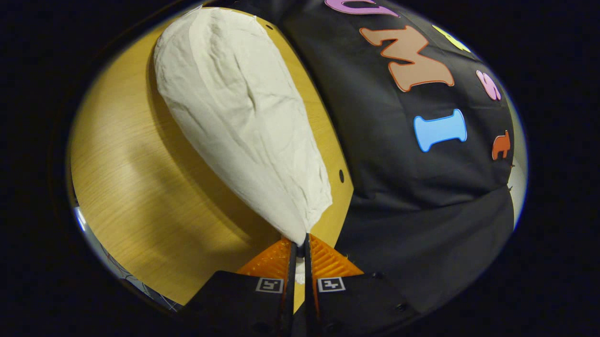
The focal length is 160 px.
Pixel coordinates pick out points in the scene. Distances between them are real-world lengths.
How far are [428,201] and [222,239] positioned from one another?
0.917 meters

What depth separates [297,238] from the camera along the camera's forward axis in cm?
12.3

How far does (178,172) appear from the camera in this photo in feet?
0.375

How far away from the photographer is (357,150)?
0.624 m

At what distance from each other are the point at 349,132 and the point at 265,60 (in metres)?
0.451

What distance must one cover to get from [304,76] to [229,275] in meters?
0.667

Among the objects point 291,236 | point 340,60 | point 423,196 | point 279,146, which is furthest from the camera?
point 423,196

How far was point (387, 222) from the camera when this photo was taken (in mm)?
700

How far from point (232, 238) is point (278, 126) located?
0.740 feet

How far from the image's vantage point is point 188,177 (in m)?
0.123

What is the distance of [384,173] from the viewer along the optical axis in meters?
0.627

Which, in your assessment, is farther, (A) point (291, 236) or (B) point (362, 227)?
(B) point (362, 227)

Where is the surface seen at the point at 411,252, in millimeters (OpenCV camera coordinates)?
(552, 460, 491)

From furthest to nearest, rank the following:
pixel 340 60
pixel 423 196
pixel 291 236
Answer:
pixel 423 196 → pixel 340 60 → pixel 291 236

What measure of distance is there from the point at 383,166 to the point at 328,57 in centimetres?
57.7

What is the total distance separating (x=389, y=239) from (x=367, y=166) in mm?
459

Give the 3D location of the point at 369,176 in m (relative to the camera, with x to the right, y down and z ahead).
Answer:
(0.328, 0.041, 0.668)

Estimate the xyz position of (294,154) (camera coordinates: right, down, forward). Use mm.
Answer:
(-10, -31, 308)

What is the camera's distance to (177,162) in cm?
11.4

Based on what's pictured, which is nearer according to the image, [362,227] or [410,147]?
[410,147]

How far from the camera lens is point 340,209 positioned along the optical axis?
0.497 m

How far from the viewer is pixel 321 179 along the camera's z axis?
37.6 centimetres

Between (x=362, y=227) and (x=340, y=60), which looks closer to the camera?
(x=340, y=60)
